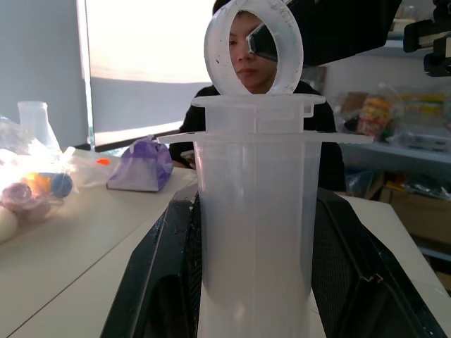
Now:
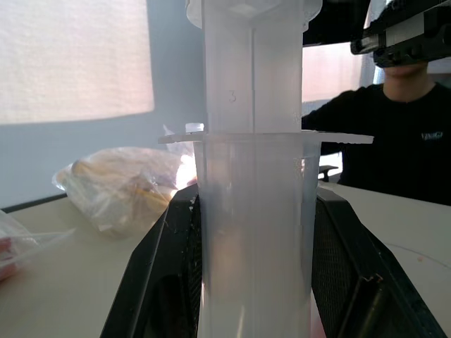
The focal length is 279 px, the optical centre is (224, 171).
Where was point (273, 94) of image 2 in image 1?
moved
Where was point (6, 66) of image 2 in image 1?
out of view
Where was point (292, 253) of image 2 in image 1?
moved
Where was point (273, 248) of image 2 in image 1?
moved
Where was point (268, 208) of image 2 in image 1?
moved
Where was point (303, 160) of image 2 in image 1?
moved
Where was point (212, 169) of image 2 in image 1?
moved
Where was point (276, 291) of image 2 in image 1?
moved
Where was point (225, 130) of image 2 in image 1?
moved
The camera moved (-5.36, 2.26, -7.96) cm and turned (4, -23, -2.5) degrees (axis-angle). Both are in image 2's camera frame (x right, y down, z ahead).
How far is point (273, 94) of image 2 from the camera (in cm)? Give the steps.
Match in image 1: it moved, so can't triangulate
Depth ≈ 7.8 cm
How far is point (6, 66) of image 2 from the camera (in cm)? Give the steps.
Match in image 1: out of view, so can't triangulate
Depth ≈ 65.1 cm
